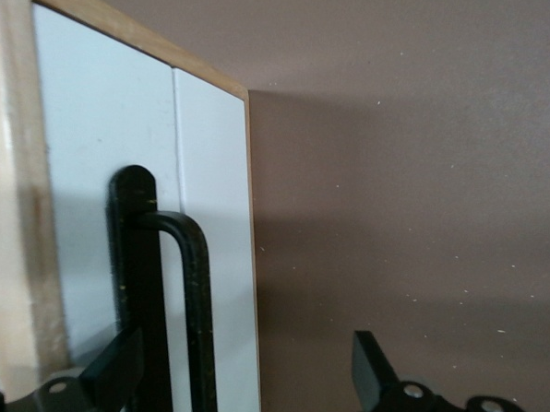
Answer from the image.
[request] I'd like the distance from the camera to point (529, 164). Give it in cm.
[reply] 25
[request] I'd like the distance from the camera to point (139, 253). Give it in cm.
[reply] 15
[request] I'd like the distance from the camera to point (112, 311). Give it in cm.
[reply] 15
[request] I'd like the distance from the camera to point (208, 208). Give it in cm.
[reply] 22
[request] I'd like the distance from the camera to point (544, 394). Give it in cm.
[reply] 25
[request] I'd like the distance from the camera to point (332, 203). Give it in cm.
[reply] 29
